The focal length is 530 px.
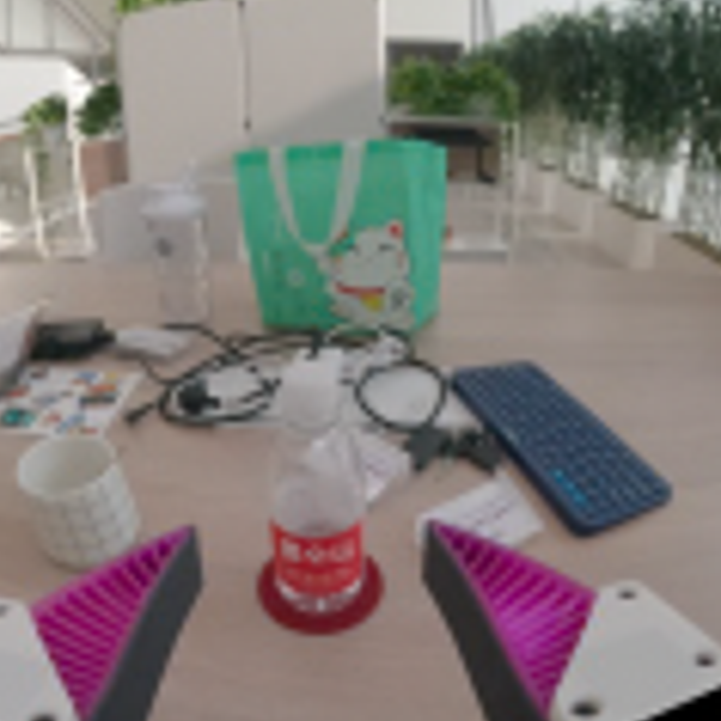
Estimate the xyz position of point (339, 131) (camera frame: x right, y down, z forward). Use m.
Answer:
(-0.105, -1.294, 2.833)

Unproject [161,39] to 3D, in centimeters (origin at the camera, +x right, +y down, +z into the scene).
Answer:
(-112.5, -185.8, 253.5)

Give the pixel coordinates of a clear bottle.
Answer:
(333, 442)

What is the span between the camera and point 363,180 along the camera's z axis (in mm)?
629

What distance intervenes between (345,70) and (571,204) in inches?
86.39

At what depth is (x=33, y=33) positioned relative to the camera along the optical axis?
3.837m

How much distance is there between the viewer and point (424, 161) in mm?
656

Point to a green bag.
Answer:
[339,229]

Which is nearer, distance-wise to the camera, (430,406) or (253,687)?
(253,687)

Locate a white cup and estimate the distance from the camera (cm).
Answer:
[88, 504], 33.5 cm

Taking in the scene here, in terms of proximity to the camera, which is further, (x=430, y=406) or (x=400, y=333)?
(x=400, y=333)

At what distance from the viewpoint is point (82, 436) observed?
0.386 m

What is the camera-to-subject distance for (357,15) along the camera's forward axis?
2549mm

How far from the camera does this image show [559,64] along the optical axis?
12.333 feet

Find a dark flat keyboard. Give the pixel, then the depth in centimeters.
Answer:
(565,442), 49.3 centimeters

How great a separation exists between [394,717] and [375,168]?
571mm

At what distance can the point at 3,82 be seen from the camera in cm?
363.0

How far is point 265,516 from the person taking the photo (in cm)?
42.6

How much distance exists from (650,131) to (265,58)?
2489 mm

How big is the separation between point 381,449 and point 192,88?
2906 millimetres

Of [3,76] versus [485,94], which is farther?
[3,76]
